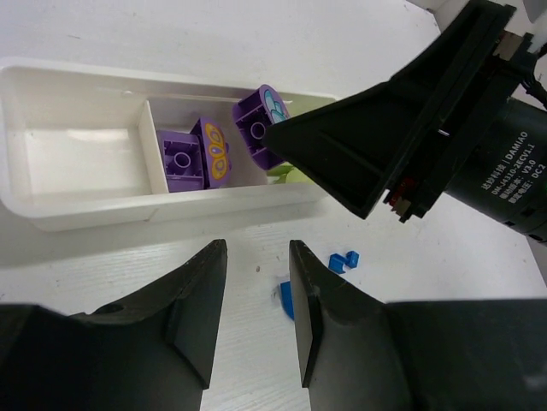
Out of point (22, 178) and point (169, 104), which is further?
point (169, 104)

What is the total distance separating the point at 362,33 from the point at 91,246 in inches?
20.04

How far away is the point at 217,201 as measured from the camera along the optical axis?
239 mm

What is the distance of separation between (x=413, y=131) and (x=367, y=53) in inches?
17.12

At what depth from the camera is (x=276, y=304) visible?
0.295 metres

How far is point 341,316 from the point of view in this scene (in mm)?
65

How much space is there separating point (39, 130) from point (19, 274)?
102 millimetres

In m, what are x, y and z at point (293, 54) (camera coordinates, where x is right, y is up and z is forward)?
(0.023, 0.198, 0.423)

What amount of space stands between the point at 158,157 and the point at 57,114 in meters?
0.074

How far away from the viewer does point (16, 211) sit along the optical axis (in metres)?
0.166

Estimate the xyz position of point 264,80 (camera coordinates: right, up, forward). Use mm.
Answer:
(-12, 147, 379)

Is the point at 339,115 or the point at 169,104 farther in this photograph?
the point at 169,104

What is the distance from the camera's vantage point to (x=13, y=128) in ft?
0.679

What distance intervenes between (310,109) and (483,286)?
366 mm

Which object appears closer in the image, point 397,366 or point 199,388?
point 397,366

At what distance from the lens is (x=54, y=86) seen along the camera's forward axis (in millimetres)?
208

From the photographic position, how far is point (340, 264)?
340 mm

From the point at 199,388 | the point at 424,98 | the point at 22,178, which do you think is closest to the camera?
the point at 199,388

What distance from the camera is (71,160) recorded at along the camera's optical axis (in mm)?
241

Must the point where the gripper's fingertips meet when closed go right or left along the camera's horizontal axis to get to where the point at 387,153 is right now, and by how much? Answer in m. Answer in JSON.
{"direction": "right", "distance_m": 0.062}

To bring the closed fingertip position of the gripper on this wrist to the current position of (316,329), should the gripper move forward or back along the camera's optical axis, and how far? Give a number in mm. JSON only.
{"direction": "back", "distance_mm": 75}

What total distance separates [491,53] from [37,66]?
23.8 cm

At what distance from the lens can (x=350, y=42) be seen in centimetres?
50.6

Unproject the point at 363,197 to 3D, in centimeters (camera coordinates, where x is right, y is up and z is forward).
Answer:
(4.6, 0.7, 17.6)

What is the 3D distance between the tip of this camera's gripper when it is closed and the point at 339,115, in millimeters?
82

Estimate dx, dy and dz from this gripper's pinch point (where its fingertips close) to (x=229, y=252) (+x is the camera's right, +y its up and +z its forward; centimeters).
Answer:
(-3.4, -2.0, 13.8)

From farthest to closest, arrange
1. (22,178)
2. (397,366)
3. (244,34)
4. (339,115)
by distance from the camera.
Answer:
1. (244,34)
2. (22,178)
3. (339,115)
4. (397,366)
